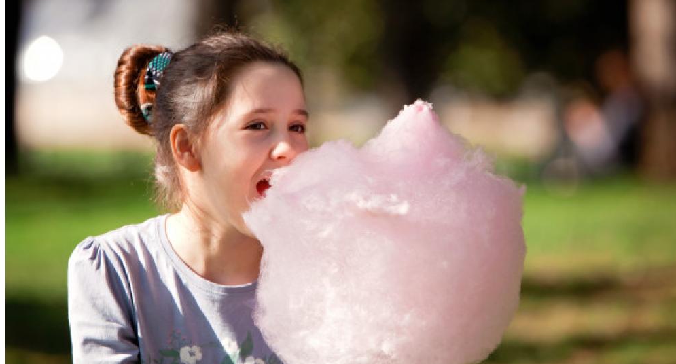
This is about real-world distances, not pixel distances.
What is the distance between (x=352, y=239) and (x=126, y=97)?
0.78 meters

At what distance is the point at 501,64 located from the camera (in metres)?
24.7

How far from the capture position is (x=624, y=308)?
5.41 metres

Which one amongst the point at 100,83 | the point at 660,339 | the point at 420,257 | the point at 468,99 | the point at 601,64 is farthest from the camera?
the point at 468,99

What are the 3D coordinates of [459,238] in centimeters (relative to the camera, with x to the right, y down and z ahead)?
(22, 10, 170)

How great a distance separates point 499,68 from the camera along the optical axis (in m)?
24.9

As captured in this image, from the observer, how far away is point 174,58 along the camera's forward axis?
211 centimetres

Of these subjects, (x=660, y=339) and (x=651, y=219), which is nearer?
(x=660, y=339)

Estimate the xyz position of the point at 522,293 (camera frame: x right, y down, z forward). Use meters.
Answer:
(1.12, 0.68, 5.80)

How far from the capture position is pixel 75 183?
10977mm

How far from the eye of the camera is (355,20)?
27128mm

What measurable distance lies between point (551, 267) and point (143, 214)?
3.69 m

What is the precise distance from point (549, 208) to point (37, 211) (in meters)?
4.87

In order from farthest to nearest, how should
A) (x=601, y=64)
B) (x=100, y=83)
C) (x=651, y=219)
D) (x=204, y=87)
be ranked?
(x=601, y=64) > (x=100, y=83) > (x=651, y=219) > (x=204, y=87)

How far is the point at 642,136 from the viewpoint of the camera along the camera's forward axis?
11.7m

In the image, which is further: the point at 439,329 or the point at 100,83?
the point at 100,83

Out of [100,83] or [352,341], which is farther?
[100,83]

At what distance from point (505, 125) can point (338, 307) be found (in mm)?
31263

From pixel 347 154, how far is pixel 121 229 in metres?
0.61

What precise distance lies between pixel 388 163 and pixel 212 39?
570 mm

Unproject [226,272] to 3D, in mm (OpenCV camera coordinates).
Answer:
(-238, 194, 2057)

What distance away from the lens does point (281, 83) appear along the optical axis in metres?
1.98

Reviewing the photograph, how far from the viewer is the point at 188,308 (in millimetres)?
2010
